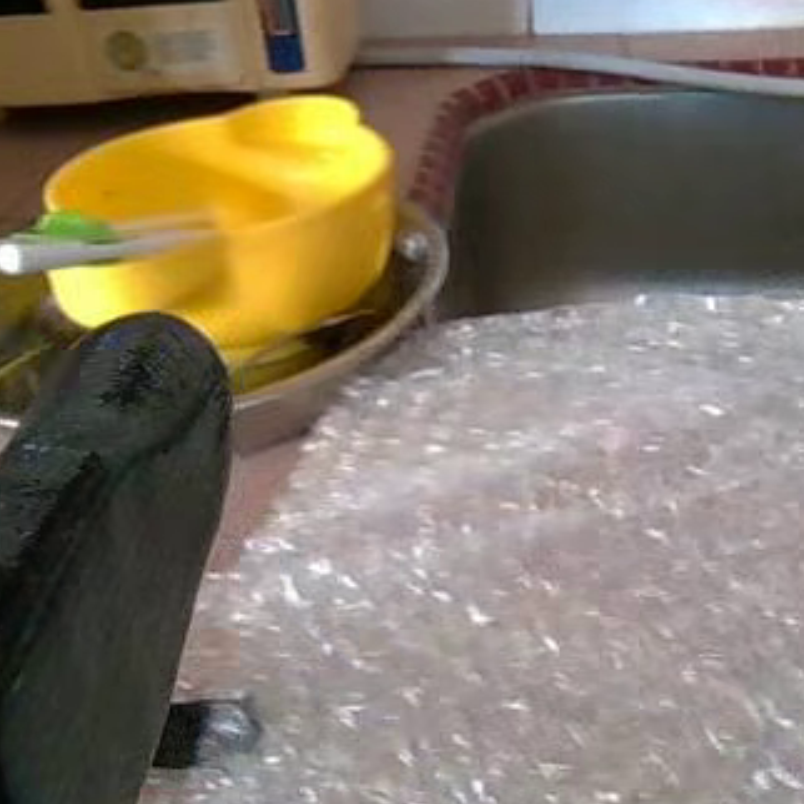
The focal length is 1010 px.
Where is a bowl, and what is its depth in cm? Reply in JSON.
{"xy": [288, 176], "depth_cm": 37.6}
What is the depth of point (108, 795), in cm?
7.3
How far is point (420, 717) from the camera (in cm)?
18.6
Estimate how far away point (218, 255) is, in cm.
27.8
